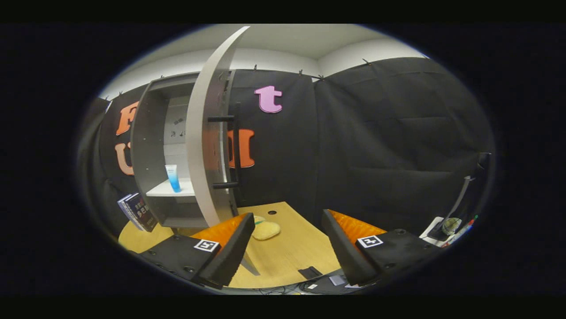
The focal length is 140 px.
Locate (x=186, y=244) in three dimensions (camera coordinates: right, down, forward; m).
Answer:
(-0.064, 0.059, 0.063)

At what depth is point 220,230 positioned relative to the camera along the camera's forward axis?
102 millimetres

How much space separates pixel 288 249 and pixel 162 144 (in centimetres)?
91.0

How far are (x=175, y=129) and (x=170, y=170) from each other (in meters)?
0.404

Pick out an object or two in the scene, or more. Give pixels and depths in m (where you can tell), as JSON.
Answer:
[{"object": "cabinet door", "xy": [201, 146]}, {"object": "grey cabinet", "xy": [146, 146]}, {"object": "wooden table", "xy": [292, 257], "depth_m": 0.482}, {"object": "small tube", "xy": [172, 178]}]

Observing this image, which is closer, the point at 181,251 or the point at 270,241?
the point at 181,251

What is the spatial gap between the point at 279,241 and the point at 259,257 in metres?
0.150

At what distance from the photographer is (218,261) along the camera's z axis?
59mm

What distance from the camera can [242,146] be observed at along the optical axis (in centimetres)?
96.5

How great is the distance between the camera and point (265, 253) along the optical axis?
491mm

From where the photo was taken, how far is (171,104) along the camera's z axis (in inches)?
23.01

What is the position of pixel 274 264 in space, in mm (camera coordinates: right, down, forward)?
(-45, 432, 429)

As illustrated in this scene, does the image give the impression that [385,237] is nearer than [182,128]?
Yes

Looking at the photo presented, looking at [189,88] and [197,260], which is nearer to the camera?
[197,260]

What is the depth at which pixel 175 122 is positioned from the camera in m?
0.625

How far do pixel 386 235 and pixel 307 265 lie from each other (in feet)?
1.743

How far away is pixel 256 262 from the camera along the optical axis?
42.8 cm

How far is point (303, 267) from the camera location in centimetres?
41.9
